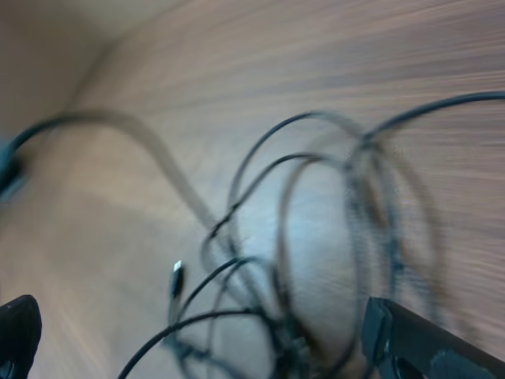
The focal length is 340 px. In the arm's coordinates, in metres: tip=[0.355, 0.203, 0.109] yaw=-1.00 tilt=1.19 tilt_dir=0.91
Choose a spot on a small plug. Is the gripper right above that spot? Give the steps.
Small plug: at (177, 279)
Spot straight below the gripper: (361, 370)
Error right in the picture ≈ -0.136 m
Error up in the picture ≈ 0.082 m
Picture right, in the arm's axes = (cos(yaw), sin(yaw)) = (cos(-1.00), sin(-1.00)) = (0.540, -0.841)
Picture up, in the arm's axes = (-sin(yaw), cos(yaw)) = (0.841, 0.540)
Move = error right * picture right + error up * picture up = -0.136 * (0.540, -0.841) + 0.082 * (0.841, 0.540) = (-0.004, 0.159) m
New position = tip + move = (0.355, 0.203) + (-0.004, 0.159) = (0.351, 0.362) m
Distance to move = sqrt((-0.004)^2 + 0.159^2) = 0.159 m
Lined up (within 0.02 m)? 0.159 >= 0.02, so no
